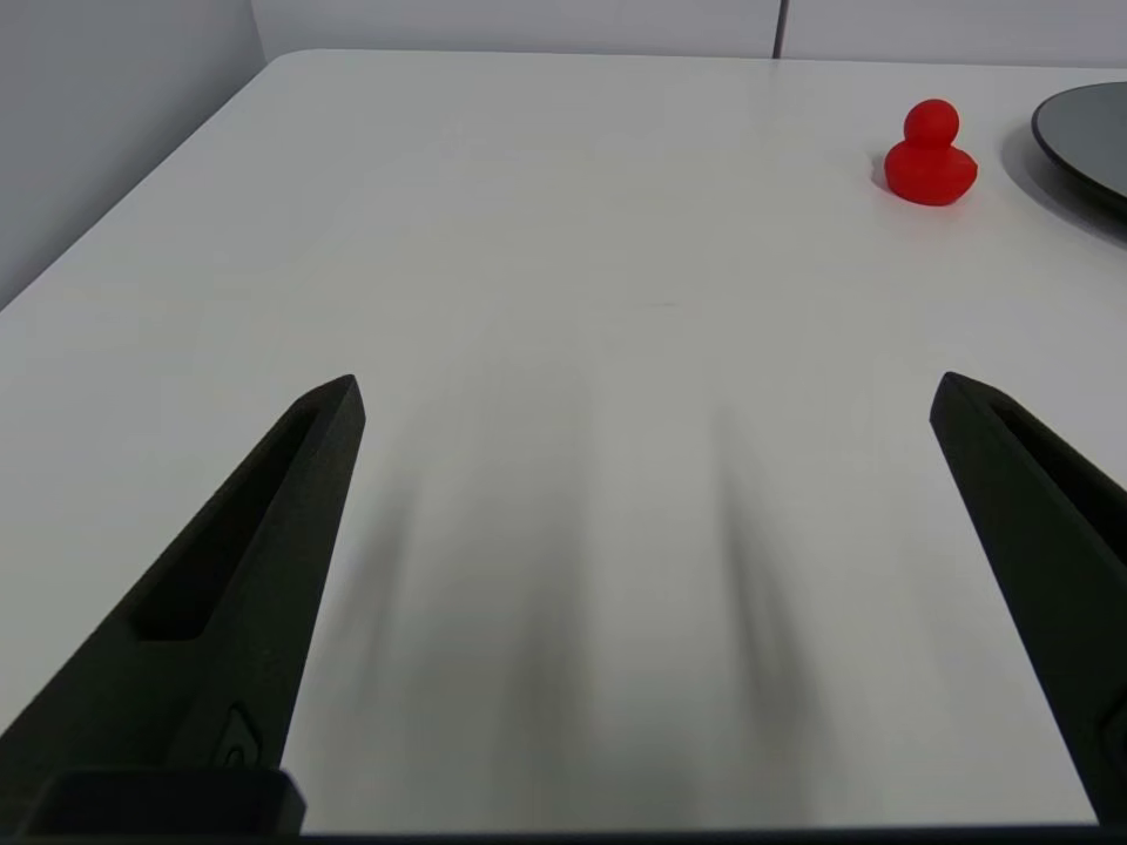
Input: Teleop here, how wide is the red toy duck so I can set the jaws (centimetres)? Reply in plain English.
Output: roughly 4.1cm
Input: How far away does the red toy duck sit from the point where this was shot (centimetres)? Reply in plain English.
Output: Maybe 38.1cm.
